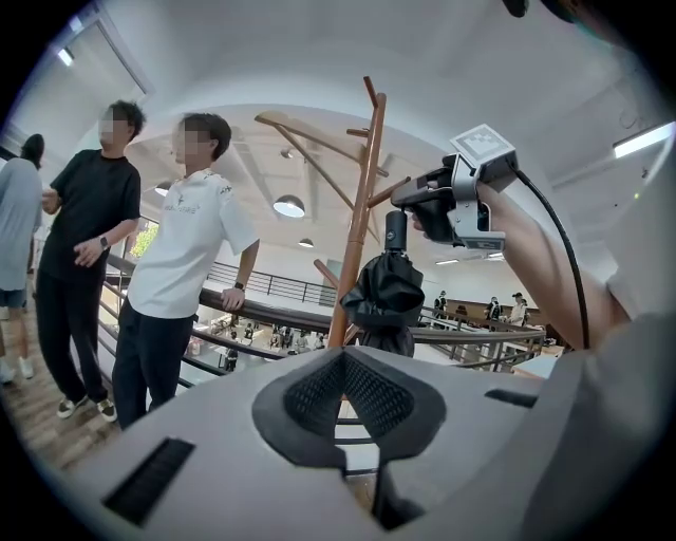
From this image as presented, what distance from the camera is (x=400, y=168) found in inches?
107.49

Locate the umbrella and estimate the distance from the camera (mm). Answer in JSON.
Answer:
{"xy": [387, 299], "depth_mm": 199}

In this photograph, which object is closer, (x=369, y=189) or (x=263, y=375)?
(x=263, y=375)

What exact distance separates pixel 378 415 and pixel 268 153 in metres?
3.918

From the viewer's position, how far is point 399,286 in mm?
201

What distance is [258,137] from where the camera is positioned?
229.2 centimetres

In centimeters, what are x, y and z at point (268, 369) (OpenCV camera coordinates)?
(-3.8, 5.4, 7.4)

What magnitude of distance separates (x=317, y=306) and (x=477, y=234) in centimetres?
619.9

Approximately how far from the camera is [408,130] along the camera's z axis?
31.41 inches

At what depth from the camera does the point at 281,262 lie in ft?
19.712

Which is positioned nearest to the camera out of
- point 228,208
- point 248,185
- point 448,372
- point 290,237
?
point 448,372

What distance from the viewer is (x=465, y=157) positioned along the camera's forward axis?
140 millimetres

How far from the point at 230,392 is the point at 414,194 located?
0.914 ft

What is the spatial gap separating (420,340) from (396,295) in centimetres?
75.7

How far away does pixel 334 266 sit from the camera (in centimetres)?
632.4

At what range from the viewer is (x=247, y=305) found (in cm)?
66.8

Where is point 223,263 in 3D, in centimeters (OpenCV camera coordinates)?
(-465.2, -20.8, 558.2)

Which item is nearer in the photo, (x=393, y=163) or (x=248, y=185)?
(x=393, y=163)
